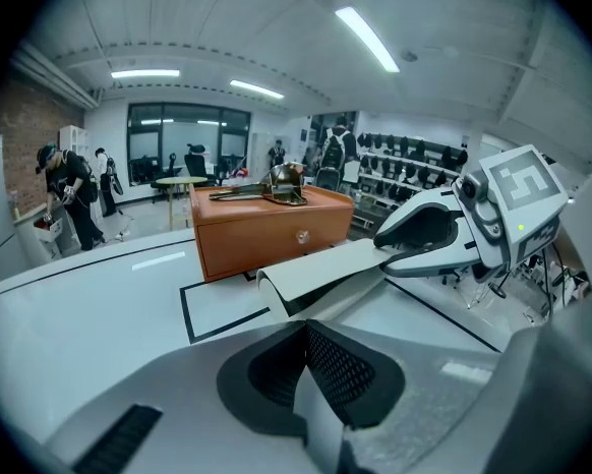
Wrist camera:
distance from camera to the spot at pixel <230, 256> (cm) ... 15.5
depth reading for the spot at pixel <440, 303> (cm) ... 14.4
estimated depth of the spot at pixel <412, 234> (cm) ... 16.6
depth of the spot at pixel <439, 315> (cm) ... 12.8
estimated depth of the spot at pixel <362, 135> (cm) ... 248.5
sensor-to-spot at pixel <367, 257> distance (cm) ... 16.8
